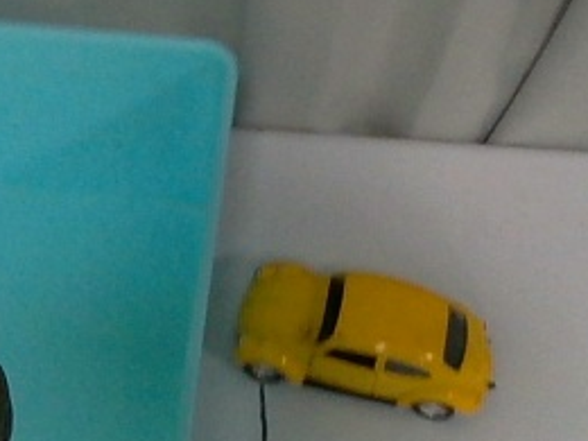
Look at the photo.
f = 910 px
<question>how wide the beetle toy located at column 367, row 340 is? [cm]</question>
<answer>5.1 centimeters</answer>
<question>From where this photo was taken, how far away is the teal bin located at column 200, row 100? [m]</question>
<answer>0.355 meters</answer>
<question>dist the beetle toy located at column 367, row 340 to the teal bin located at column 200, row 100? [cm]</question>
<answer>11.3 centimeters</answer>
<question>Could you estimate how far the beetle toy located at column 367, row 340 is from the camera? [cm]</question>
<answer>34.4 centimeters</answer>
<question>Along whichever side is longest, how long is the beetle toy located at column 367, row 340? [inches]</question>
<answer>4.1 inches</answer>
